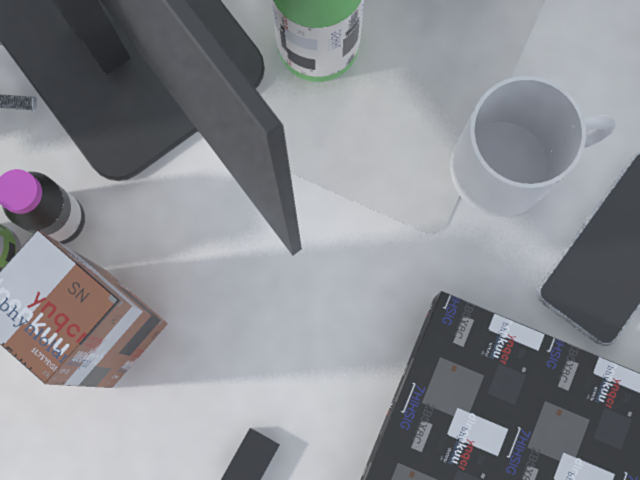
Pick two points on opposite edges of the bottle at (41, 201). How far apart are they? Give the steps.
Actual size ≈ 4.1 cm
Opposite edges: (25, 229), (54, 181)
Size in pixels = √((54 - 25)² + (229 - 181)²) = 56 px
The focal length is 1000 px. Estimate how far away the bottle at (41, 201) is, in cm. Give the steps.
Distance = focal length · actual size / size in pixels = 1000 · 4.1 / 56 = 73.2 cm
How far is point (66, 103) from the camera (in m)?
0.831
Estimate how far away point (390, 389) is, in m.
0.804
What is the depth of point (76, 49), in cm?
83.8
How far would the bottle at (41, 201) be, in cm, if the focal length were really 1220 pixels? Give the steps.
Distance = focal length · actual size / size in pixels = 1220 · 4.1 / 56 = 89.3 cm
